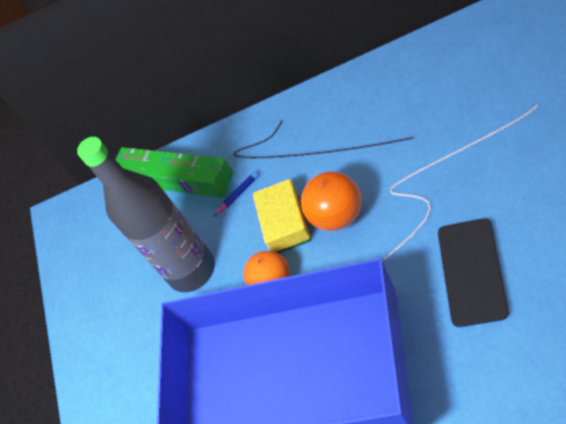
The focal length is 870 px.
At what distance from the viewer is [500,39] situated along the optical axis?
1.31 m

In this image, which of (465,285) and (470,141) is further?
(470,141)

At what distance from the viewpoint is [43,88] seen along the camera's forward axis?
1.57 m

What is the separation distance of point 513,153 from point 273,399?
1.526 feet

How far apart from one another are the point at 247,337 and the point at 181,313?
0.307ft

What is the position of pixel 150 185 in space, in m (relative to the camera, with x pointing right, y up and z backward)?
(-0.166, 0.033, -1.096)

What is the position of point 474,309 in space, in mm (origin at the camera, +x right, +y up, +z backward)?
(238, -122, -1081)

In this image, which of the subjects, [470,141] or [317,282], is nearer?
[317,282]

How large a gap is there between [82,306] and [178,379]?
0.763ft

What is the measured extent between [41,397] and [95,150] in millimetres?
1357

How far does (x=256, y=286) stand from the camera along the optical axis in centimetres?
111.2

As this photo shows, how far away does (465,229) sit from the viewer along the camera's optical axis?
1144 mm

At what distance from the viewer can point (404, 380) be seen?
1040 millimetres

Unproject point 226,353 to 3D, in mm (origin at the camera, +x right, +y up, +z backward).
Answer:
(-75, -189, -1165)

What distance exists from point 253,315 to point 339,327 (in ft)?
0.40

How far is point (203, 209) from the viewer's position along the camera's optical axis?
4.307ft

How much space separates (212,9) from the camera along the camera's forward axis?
1545mm

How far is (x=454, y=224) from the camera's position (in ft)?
3.79

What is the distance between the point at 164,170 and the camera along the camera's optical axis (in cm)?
132.3

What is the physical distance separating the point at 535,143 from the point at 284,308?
41.2 cm
